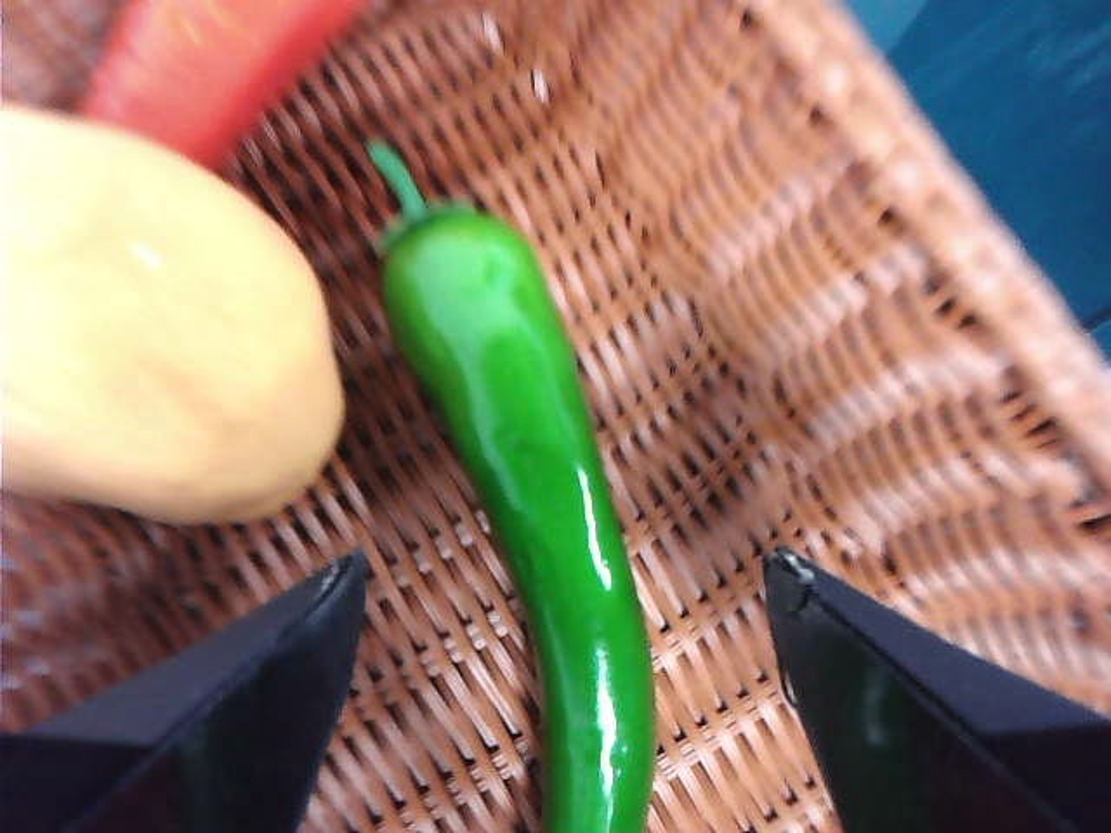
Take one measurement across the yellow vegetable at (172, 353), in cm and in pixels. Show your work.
Real span ≈ 6.2 cm
Endpoints: (172, 153), (172, 523)
Span in pixels = 523 - 153 = 370 px
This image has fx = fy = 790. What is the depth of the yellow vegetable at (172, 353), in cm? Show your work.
Depth = focal length * real span / span in pixels = 790 * 6.2 / 370 = 13.2 cm
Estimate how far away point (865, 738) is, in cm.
10.0
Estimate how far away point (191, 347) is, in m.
0.128
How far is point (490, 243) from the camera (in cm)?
15.4
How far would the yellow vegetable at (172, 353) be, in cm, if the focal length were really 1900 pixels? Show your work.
Depth = focal length * real span / span in pixels = 1900 * 6.2 / 370 = 31.8 cm
